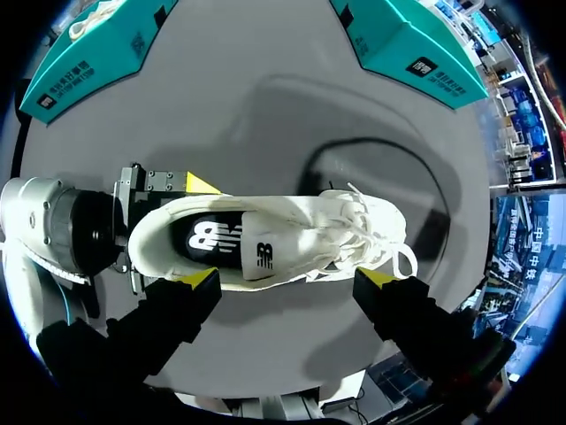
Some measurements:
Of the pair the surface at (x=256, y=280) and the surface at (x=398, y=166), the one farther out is the surface at (x=398, y=166).
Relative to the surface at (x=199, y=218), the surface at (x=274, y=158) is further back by 2.4 inches.
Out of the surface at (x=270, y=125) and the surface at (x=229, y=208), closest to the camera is the surface at (x=229, y=208).
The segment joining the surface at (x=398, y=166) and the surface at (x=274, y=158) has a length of 8.0 inches.
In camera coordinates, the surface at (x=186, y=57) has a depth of 7.9 inches.
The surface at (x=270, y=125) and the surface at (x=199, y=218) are 5.7 inches apart.
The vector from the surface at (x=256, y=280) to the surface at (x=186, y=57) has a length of 13.0 inches.
